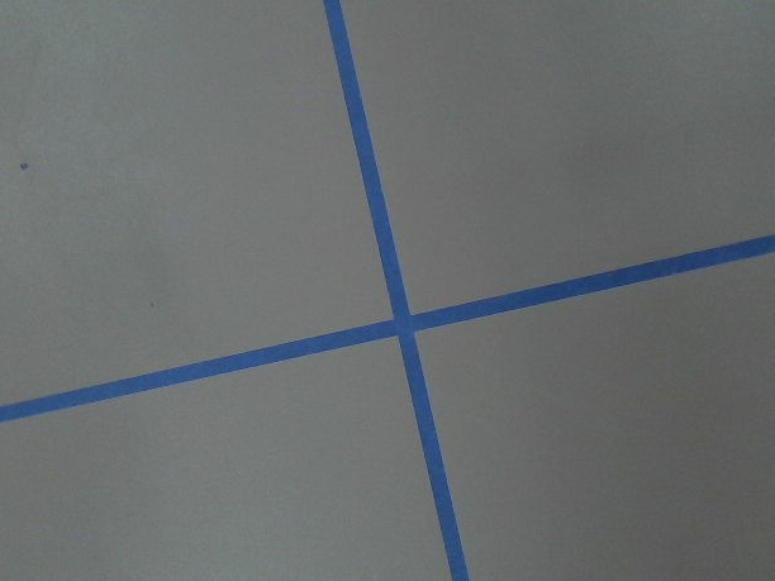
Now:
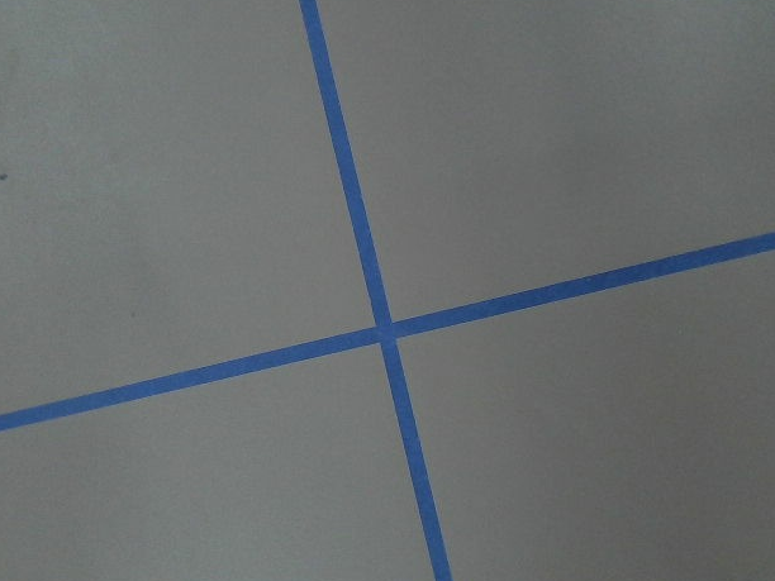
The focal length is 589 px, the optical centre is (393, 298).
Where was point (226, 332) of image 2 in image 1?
[244, 323]
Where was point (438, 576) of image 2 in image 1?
[454, 570]
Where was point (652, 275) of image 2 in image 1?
[674, 271]
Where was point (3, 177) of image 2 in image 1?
[24, 167]
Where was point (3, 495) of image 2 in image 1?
[20, 482]
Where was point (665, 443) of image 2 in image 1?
[684, 441]
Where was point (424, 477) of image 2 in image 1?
[441, 471]
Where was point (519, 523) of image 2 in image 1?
[536, 518]
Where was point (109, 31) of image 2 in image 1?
[131, 21]
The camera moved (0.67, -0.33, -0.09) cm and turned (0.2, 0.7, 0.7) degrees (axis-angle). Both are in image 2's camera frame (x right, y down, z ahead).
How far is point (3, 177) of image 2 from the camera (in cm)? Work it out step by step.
In image 1: (24, 167)
Lens distortion: small
Without the rotation = (24, 167) rotated by (-0.2, -0.7, -0.7) degrees = (13, 173)
Disparity in x = 13 − 3 = 10 px
Pixels from centre = 13 − 393 = -380 px
Depth = (focal length × move right − pixels from centre × move ahead) ÷ disparity = (589 × 0.67 − (-380) × (-0.09)) ÷ 10 = (394.63 − 34.2) ÷ 10 = 360.43 ÷ 10 = 36.0 cm
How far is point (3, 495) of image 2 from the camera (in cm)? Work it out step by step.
In image 1: (20, 482)
Lens distortion: small
Without the rotation = (20, 482) rotated by (-0.2, -0.7, -0.7) degrees = (12, 490)
Disparity in x = 12 − 3 = 9 px, too small to triangulate
Depth by eye ≈ 37.1 cm
